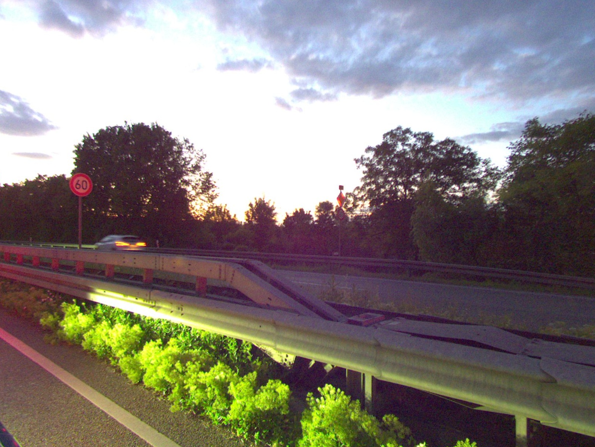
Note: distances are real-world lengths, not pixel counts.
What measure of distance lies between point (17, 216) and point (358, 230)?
53062 mm

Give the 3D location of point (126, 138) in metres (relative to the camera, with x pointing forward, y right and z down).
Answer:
(35.85, -15.78, -7.59)

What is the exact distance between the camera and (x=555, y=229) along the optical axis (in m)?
16.8

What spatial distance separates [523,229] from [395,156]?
17.8 m

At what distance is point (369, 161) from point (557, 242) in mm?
21658

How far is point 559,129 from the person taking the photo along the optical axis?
48.3ft

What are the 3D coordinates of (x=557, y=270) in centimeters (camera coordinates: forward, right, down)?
(1514, 1001, 177)

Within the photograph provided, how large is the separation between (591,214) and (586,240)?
3.93 feet

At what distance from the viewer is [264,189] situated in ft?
143

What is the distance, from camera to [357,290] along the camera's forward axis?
11.6 meters

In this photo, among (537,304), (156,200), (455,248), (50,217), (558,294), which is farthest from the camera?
(50,217)

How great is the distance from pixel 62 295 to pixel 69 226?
1795 inches

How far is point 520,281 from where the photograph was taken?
15485 mm

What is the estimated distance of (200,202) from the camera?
4069 cm

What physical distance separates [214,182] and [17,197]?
42.9 meters

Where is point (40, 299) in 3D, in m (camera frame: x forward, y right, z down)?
(6.77, -4.49, 1.30)

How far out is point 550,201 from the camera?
1587 centimetres

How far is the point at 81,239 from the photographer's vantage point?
4504 centimetres

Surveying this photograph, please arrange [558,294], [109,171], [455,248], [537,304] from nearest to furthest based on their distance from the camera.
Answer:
[537,304] < [558,294] < [455,248] < [109,171]

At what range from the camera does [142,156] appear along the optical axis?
1328 inches

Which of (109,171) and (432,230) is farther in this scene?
(109,171)

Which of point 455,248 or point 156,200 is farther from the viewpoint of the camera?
point 156,200
